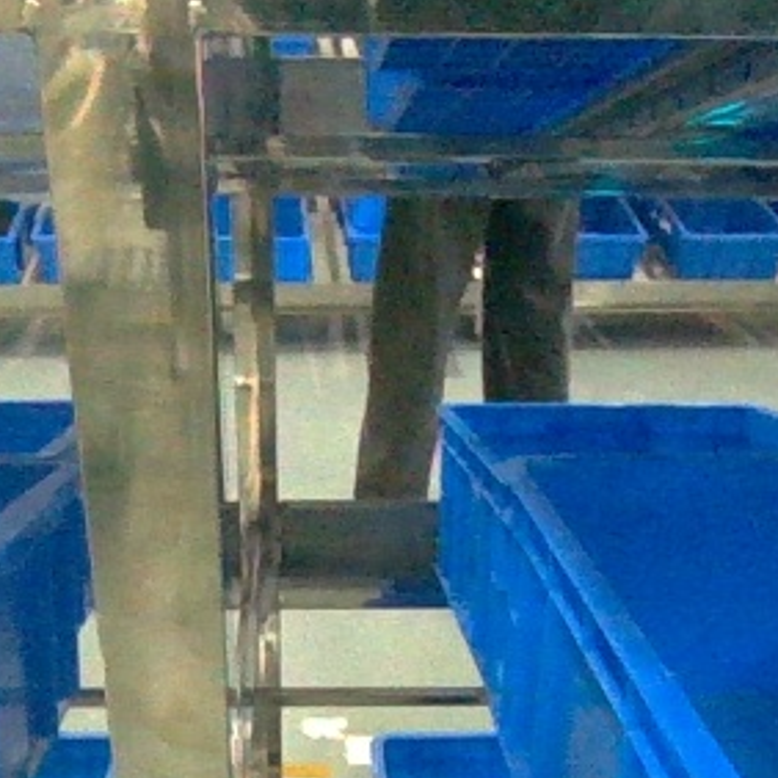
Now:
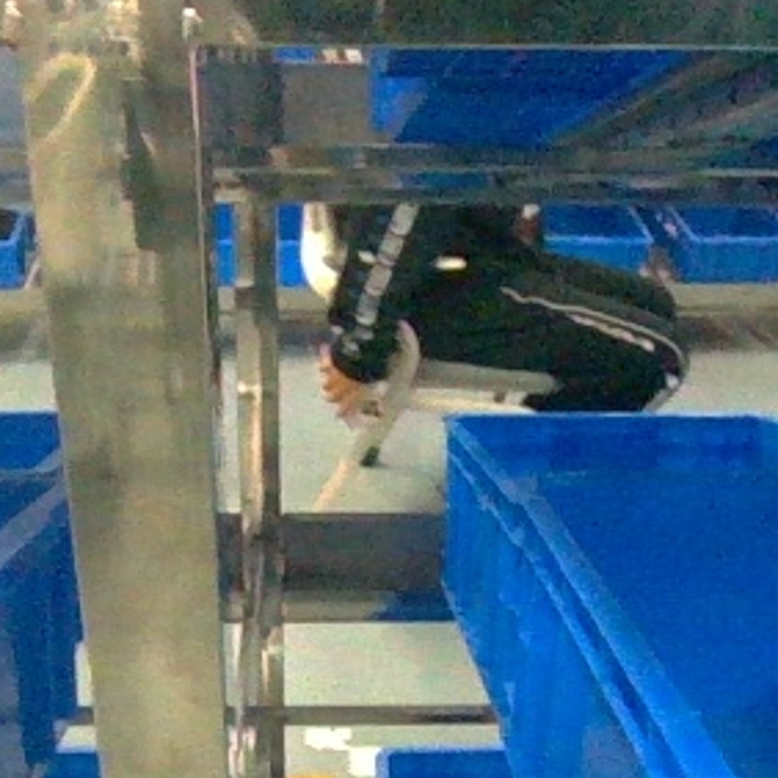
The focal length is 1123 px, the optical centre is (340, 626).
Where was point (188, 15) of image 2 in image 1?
[194, 5]
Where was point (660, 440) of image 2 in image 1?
[651, 427]
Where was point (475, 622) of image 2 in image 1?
[468, 604]
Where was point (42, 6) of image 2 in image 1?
out of view
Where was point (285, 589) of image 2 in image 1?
[282, 575]
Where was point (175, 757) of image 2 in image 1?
[178, 708]
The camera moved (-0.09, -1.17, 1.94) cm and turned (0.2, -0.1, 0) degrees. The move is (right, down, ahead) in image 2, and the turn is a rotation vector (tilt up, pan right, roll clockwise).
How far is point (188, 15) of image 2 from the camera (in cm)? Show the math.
In image 1: (194, 5)
Lens distortion: small
Corrected for the turn = (194, 5) rotated by (-0.2, 0.1, 0) degrees = (196, 10)
Shift in x = 196 - 188 = 8 px, too small to triangulate
Depth: about 22.6 cm
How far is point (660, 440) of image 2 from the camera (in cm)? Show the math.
In image 1: (651, 427)
Lens distortion: small
Corrected for the turn = (651, 427) rotated by (-0.2, 0.1, 0) degrees = (653, 431)
Shift in y = 431 - 440 = -9 px, too small to triangulate
Depth: about 109.5 cm
